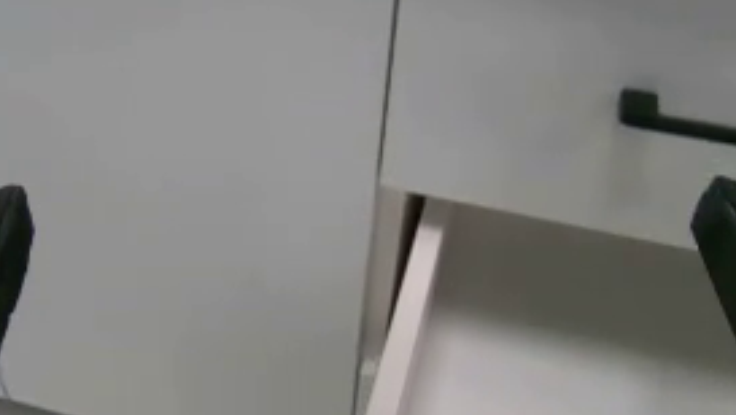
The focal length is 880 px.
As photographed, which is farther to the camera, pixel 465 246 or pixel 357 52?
pixel 465 246

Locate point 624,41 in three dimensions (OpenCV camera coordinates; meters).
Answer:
(0.139, -0.090, 0.502)

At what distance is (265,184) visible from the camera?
24.55 inches

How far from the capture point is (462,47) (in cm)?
52.4

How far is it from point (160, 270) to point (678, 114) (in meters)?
0.404

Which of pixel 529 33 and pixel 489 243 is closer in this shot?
pixel 529 33

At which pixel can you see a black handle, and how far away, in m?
(640, 109), 0.511 m

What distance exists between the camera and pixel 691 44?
494 millimetres

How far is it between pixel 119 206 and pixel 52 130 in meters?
0.077

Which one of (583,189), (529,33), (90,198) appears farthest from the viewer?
(90,198)

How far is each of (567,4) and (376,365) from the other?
0.352m

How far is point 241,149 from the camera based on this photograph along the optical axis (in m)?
0.608

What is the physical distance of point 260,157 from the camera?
60.8 cm

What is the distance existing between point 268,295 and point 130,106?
0.188 metres

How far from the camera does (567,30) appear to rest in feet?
1.652

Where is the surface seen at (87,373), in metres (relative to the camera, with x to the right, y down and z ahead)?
(-0.271, 0.160, 0.824)

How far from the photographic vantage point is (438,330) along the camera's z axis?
73.3cm

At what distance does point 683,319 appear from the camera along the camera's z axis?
0.761 meters
